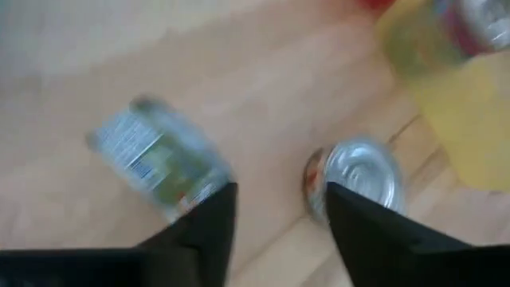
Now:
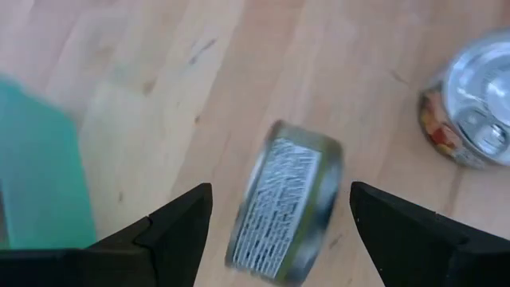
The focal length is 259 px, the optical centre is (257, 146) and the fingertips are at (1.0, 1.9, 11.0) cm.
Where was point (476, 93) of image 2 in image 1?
[342, 171]
